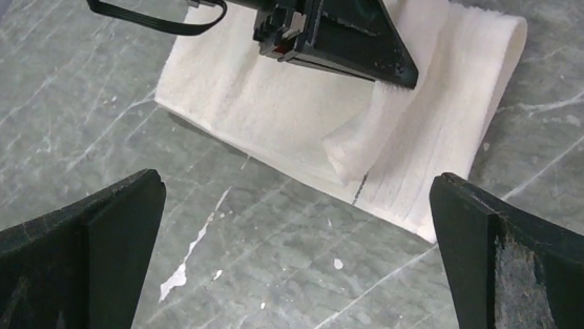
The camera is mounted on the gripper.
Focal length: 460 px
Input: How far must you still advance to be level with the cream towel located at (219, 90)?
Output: 8 inches.
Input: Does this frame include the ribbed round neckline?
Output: No.
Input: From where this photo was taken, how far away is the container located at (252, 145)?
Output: Not visible.
